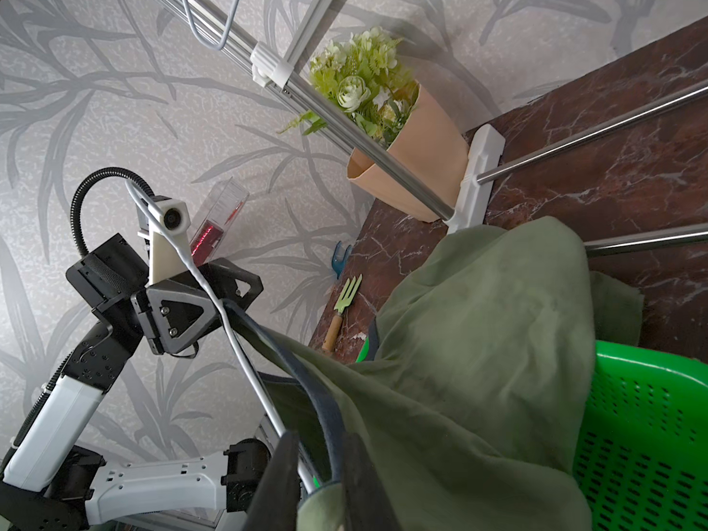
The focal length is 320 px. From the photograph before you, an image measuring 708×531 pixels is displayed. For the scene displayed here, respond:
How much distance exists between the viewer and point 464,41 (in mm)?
593

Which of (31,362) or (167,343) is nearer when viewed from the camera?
(167,343)

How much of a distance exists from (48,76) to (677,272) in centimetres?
107.1

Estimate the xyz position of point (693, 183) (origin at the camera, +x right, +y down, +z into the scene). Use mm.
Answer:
(327, -74, 354)

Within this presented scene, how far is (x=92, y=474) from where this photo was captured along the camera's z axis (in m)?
0.443

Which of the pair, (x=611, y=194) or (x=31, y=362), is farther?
(x=31, y=362)

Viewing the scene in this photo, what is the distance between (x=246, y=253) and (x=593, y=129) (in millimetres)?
722

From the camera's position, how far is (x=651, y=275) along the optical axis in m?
0.343

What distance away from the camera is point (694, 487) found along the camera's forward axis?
25.8 cm

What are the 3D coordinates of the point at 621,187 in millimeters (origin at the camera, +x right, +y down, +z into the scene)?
(303, -84, 408)

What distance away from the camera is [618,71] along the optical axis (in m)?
0.492

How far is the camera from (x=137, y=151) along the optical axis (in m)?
0.712

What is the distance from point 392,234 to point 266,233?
0.343m

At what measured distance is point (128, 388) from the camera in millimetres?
702

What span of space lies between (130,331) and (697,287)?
573 mm

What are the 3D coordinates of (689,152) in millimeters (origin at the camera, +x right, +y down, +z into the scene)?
(339, -108, 371)

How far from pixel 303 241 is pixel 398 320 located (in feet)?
1.882

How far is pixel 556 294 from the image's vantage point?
29.4 cm

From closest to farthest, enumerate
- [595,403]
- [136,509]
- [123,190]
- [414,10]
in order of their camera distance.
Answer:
[595,403] → [136,509] → [414,10] → [123,190]

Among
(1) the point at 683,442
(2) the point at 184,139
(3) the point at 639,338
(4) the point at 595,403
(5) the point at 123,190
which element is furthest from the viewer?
(2) the point at 184,139

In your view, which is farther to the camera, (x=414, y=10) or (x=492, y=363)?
(x=414, y=10)

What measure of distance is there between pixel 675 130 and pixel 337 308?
60.4cm

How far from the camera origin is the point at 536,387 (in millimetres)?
252
